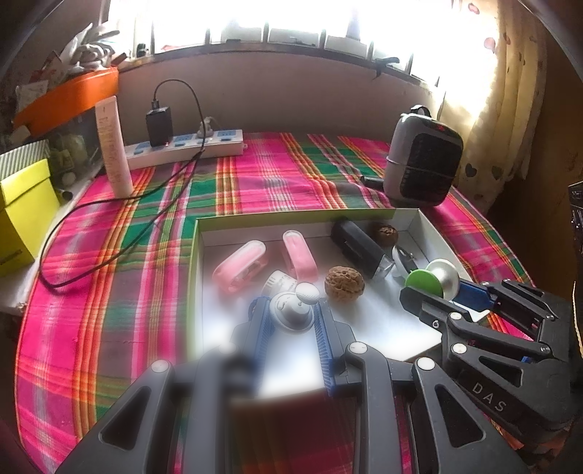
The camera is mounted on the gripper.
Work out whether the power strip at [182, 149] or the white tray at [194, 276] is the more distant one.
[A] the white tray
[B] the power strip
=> B
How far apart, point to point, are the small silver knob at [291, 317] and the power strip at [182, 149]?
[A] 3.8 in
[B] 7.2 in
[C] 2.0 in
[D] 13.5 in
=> D
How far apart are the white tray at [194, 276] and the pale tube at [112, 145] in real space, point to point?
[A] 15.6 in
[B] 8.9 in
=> B
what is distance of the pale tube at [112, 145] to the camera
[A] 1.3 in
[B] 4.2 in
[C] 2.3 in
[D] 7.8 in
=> D
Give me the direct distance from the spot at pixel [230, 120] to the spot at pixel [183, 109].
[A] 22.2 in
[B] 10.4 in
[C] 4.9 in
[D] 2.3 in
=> C
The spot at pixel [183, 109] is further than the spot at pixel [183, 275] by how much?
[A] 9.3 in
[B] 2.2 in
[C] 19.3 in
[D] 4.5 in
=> A
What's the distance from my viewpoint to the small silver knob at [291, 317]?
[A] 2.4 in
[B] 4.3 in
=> B
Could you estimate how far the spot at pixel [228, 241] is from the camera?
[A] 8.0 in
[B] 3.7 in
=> A
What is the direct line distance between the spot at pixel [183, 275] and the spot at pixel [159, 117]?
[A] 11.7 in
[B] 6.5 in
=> A
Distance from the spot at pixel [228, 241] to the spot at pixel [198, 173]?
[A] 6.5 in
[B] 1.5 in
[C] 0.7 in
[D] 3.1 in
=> A
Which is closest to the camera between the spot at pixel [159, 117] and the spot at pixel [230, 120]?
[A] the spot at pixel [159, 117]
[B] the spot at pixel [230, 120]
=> A
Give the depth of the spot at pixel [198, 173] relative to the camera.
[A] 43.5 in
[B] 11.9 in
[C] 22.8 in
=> B
